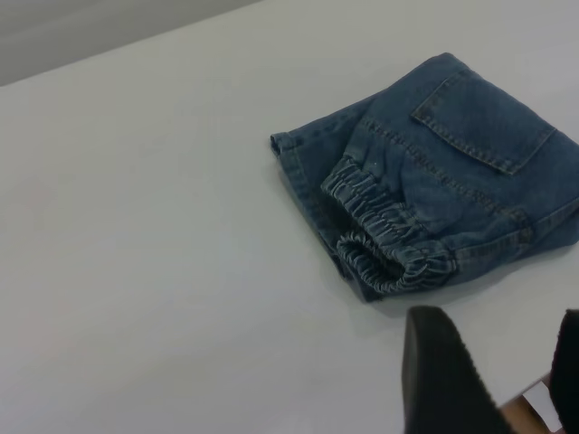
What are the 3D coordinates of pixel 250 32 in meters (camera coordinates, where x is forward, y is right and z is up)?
(0.718, -0.059, 0.247)

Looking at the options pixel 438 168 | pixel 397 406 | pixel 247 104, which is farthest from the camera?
pixel 247 104

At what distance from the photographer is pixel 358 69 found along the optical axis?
0.676 metres

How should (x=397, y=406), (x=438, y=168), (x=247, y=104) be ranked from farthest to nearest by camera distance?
1. (x=247, y=104)
2. (x=438, y=168)
3. (x=397, y=406)

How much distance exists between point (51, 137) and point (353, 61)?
1.180ft

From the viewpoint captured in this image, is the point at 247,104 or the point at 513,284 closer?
the point at 513,284

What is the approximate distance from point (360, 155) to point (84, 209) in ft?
0.891

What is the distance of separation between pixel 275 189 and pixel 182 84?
0.196 m

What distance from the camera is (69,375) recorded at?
17.37 inches

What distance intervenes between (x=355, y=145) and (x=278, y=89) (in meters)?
0.156

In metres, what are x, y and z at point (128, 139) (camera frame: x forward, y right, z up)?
(0.598, -0.179, 0.090)

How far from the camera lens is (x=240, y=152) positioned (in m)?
0.589

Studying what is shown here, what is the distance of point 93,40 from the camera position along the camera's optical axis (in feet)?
2.322

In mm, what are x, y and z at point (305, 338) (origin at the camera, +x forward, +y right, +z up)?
(463, 8, -96)

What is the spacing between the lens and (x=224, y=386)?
0.438m

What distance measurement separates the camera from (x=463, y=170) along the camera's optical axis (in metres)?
0.529

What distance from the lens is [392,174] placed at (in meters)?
0.517

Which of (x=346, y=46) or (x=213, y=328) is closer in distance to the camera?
(x=213, y=328)

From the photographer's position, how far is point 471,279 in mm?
477

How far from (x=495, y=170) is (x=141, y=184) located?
345 mm

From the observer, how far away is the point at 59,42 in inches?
27.63

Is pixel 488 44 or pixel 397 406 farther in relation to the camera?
pixel 488 44

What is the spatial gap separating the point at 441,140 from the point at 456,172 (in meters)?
0.042
